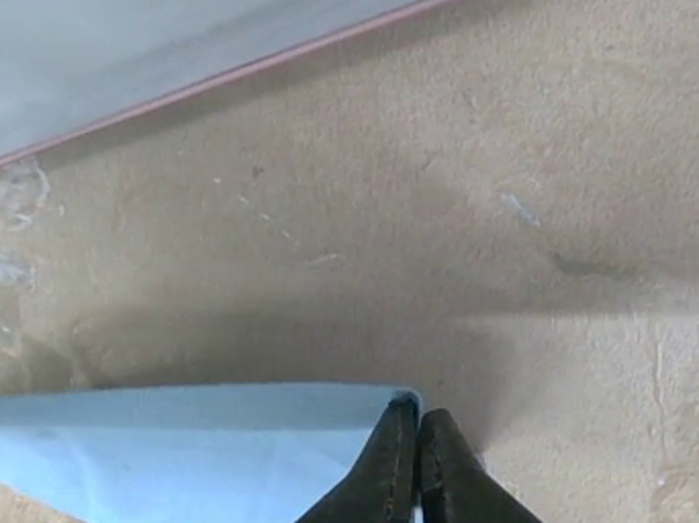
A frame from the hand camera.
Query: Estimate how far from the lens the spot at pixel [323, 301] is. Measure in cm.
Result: 17.7 cm
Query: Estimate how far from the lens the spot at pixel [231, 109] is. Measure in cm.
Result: 16.4 cm
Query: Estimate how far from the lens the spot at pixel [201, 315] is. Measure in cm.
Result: 19.0 cm
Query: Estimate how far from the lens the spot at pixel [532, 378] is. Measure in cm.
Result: 16.9 cm
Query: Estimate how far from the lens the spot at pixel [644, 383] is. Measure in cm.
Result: 16.0 cm
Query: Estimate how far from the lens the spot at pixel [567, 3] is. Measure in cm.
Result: 13.5 cm
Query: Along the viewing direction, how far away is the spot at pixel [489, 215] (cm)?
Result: 15.6 cm
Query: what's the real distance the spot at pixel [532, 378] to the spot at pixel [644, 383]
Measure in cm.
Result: 2.3 cm
